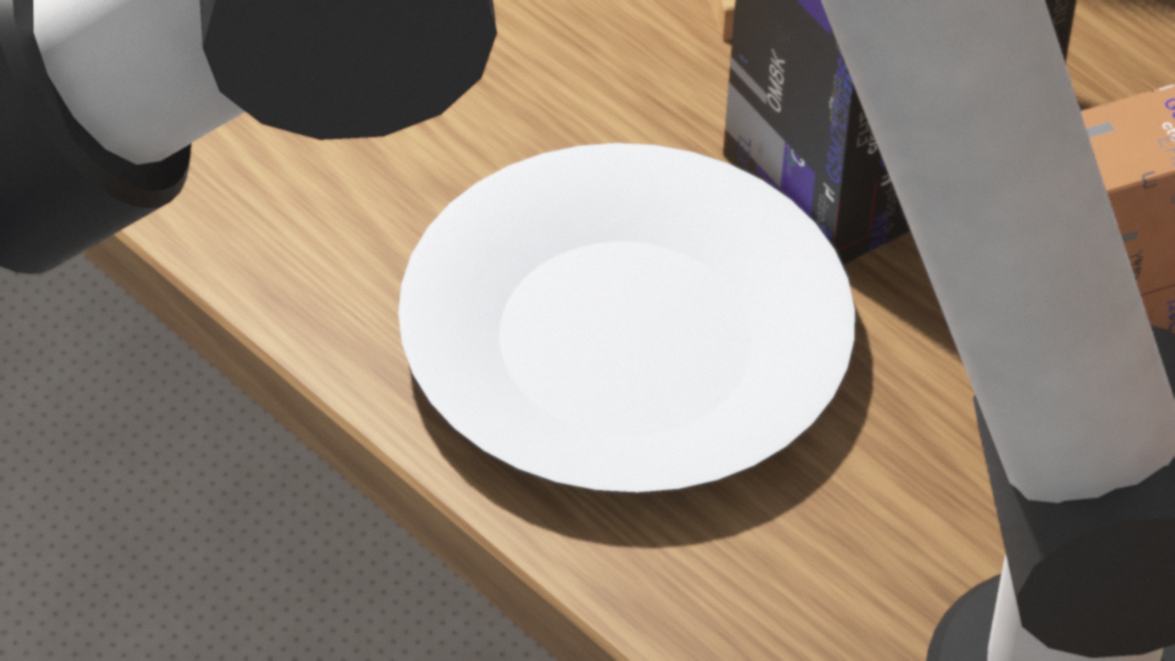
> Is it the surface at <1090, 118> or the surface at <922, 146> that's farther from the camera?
The surface at <1090, 118>.
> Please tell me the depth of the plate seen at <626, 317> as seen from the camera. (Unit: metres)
About 1.27 m.
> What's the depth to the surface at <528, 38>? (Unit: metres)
About 1.36 m.
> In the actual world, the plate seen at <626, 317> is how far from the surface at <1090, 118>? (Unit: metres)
About 0.17 m.
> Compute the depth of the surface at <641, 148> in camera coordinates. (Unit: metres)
About 1.30 m.
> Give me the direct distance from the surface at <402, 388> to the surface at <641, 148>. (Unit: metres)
About 0.12 m.
